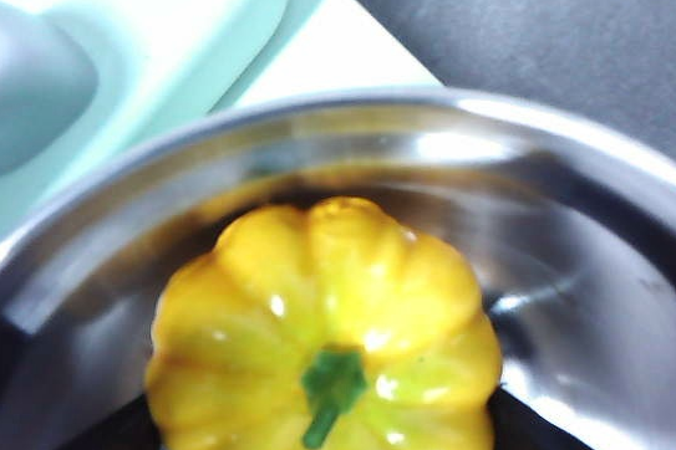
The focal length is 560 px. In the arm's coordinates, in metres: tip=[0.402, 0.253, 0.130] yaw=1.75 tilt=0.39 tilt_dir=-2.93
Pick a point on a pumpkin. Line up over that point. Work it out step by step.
Pumpkin: at (330, 379)
Where the gripper would land: (325, 407)
Offset right in the image ≈ 0.001 m
Offset up in the image ≈ 0.011 m
Image right, in the arm's axes = (cos(yaw), sin(yaw)) = (cos(1.75), sin(1.75)) = (-0.178, 0.984)
Image up, in the arm's axes = (-sin(yaw), cos(yaw)) = (-0.984, -0.178)
Move = offset right × image right + offset up × image up = 0.001 × (-0.178, 0.984) + 0.011 × (-0.984, -0.178) = (-0.011, -0.001) m
Goal = tip + move = (0.402, 0.253) + (-0.011, -0.001) = (0.391, 0.252) m
Distance to move = √((-0.011)² + (-0.001)²) = 0.011 m
Lined up already (within 0.02 m)? 0.011 < 0.02, so yes
